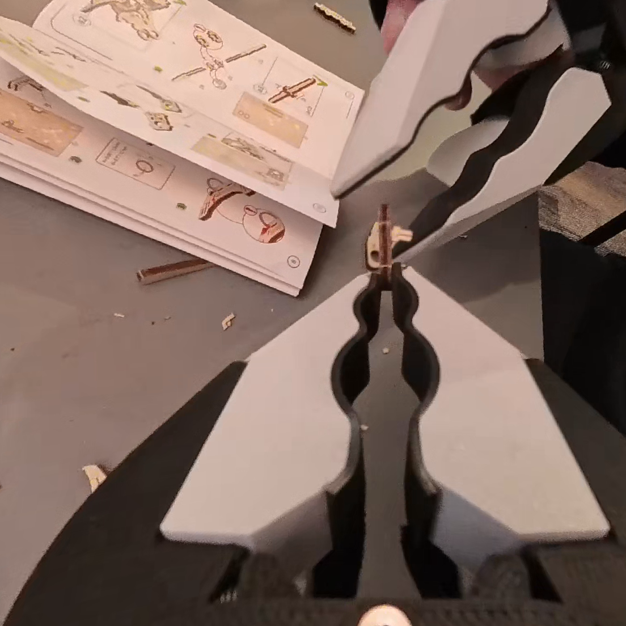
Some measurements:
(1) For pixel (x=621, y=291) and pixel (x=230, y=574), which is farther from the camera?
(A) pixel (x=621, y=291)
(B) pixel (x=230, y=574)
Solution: (A)
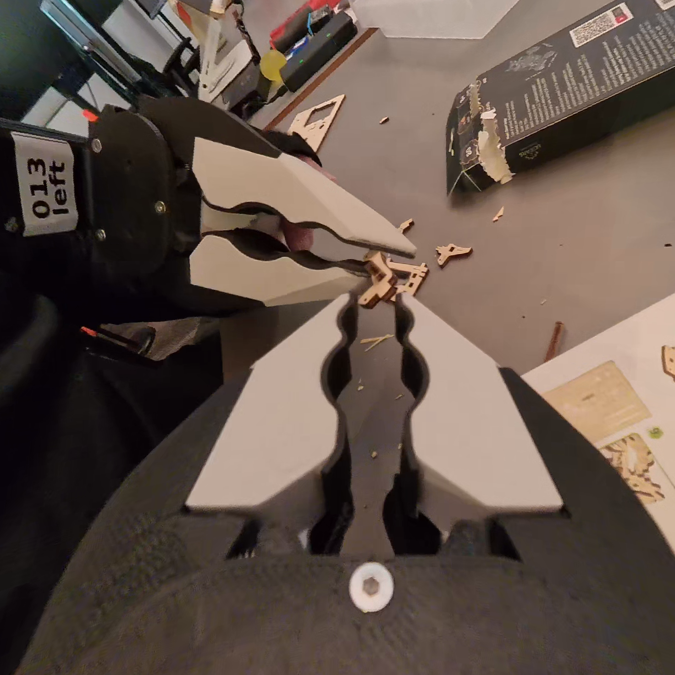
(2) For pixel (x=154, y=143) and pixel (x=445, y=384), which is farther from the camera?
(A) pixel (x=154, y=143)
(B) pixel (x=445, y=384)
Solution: (A)
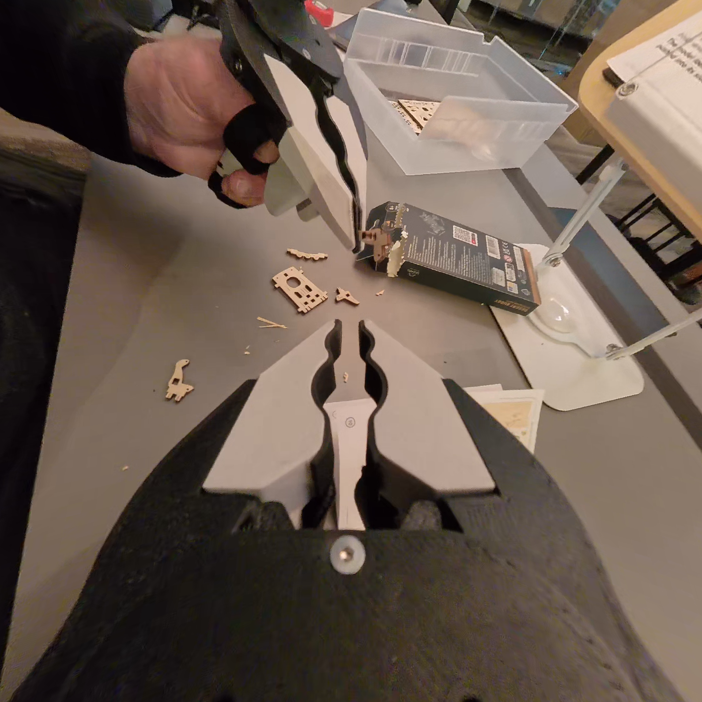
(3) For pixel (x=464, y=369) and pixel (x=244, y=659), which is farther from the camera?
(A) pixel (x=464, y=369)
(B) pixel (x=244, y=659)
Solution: (A)
